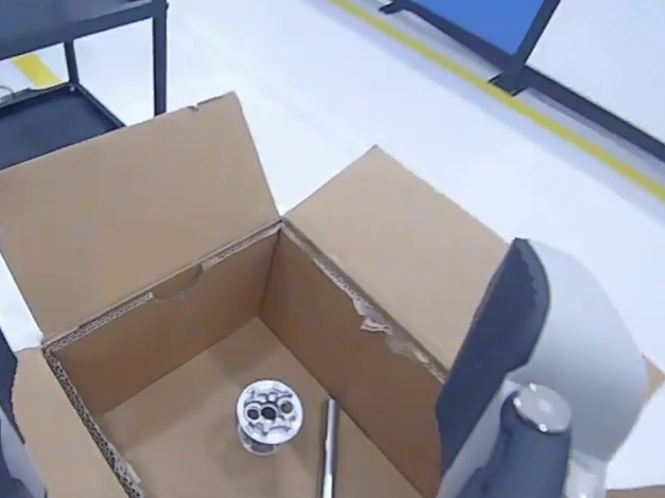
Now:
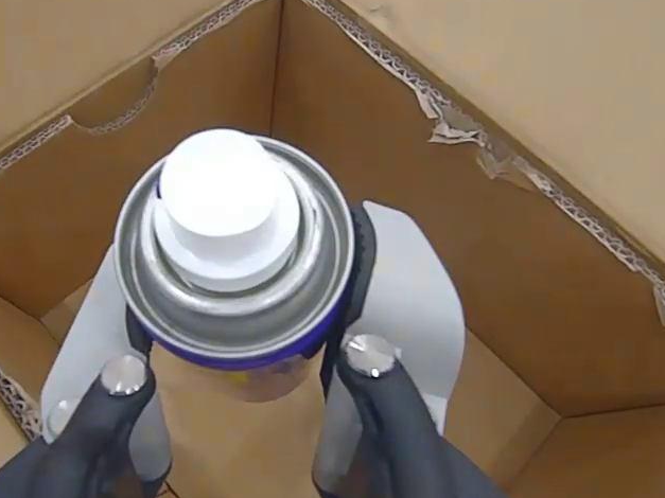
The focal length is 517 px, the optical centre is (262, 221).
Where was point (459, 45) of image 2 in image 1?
[378, 274]
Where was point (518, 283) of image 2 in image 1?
[417, 429]
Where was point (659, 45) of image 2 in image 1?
[488, 283]
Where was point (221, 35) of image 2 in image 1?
[240, 253]
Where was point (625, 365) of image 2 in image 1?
hidden
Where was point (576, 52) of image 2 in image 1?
[442, 284]
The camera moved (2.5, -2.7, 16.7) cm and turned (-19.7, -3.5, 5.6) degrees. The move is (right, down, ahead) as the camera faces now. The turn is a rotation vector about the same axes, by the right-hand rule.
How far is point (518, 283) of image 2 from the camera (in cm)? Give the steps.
Match in image 1: (417, 429)
Lens distortion: small
Without the rotation = (417, 429) rotated by (19.7, 3.5, -5.6) degrees = (451, 227)
Parallax in x = 451 - 518 = -67 px
Pixels from centre = 451 - 262 = 189 px
Depth = (focal length * move right - pixels from centre * move ahead) / parallax = (517 * 2.5 - 189 * 16.7) / (-67) = (1292.5 - 3156.3) / (-67) = -1863.8 / (-67) = 27.8 cm
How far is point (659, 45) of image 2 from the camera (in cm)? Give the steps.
Match in image 1: (488, 283)
Lens distortion: too large to triangulate
Depth by eye: about 22.0 cm
